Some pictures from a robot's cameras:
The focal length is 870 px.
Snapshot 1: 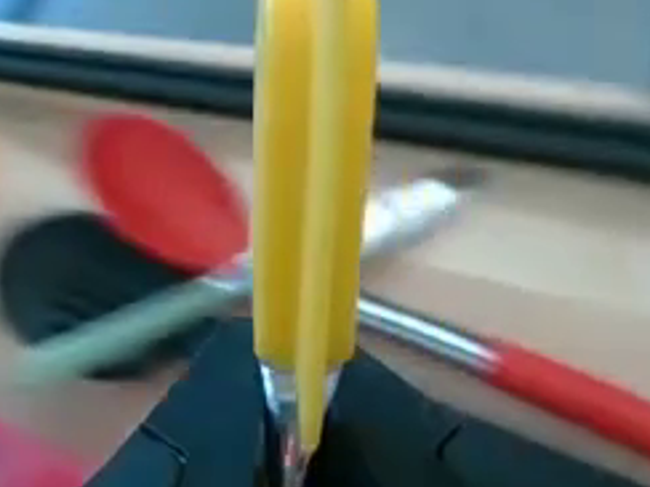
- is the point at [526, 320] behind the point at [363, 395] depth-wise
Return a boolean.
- True
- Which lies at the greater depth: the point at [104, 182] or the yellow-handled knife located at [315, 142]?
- The point at [104, 182].
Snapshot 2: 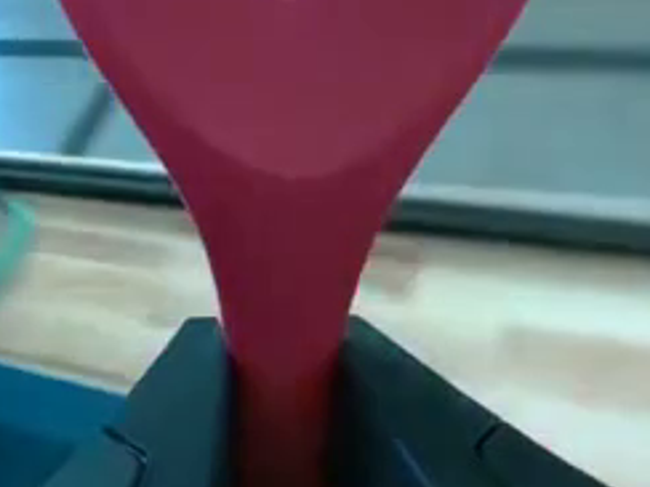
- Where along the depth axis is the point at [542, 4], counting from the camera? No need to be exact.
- The point at [542, 4] sits about 201 cm away.
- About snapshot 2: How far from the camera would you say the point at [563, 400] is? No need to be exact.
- Close to 48 cm.
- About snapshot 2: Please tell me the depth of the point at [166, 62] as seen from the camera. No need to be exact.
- 9 cm or so.
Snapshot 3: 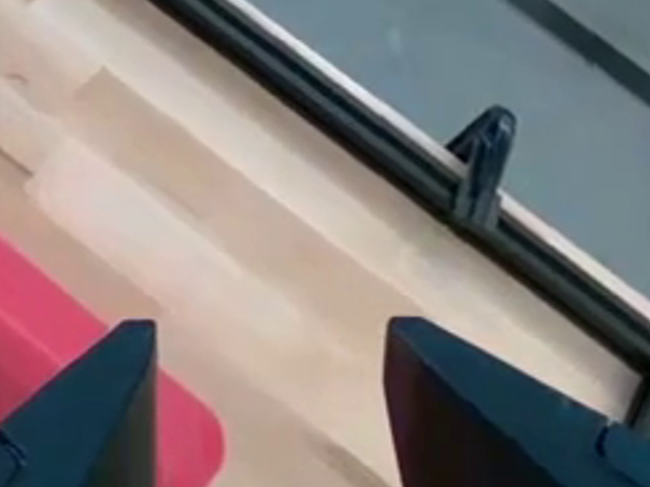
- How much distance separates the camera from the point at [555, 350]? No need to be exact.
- 49 cm from the camera.
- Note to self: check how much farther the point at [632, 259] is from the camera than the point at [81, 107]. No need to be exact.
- Around 119 cm, I think.
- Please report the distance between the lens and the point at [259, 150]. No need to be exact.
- I'd say 48 cm.
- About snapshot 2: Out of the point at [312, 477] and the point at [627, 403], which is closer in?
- The point at [312, 477], I think.
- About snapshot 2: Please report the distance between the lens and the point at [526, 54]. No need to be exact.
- 192 cm from the camera.
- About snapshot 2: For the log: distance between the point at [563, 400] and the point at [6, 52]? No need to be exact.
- Somewhere around 227 cm.
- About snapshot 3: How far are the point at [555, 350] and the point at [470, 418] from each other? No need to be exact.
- Approximately 42 cm.
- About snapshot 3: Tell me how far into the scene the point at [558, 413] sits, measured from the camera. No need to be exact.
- 8 cm, roughly.
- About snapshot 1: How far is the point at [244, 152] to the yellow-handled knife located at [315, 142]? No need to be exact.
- Somewhere around 35 cm.
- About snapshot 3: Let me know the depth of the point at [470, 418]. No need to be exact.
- Looks like 9 cm.
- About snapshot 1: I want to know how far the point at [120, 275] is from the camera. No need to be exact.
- The camera is 39 cm from the point at [120, 275].
